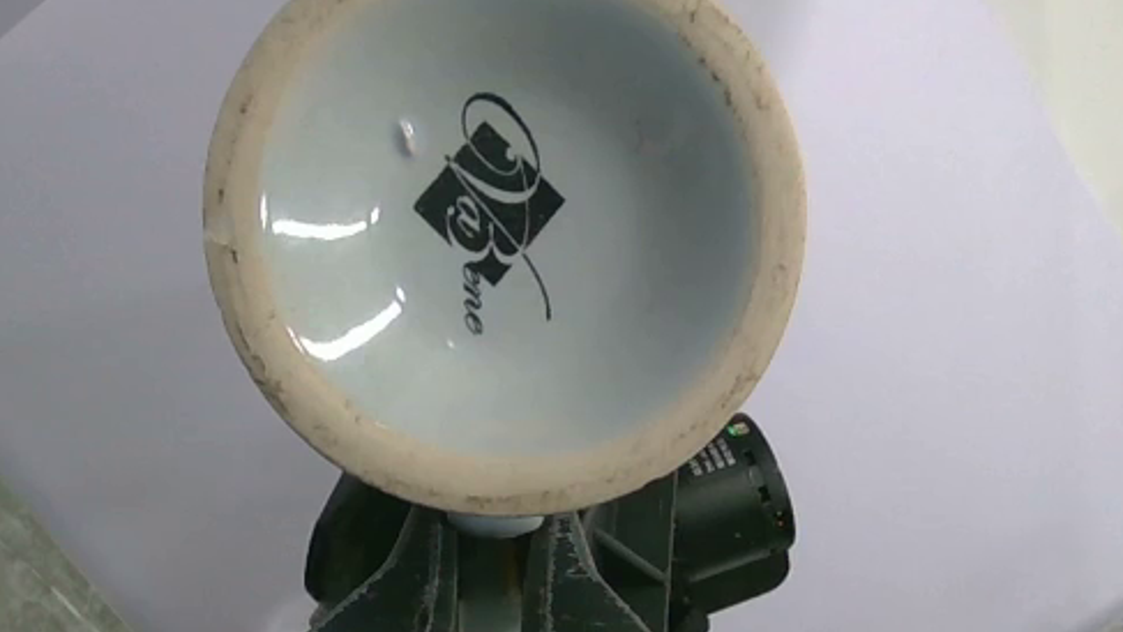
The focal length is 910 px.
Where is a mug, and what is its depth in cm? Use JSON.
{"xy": [506, 206], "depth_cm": 10.5}
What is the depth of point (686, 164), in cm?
10.2
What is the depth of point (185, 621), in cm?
79.2
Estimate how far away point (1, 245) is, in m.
0.743
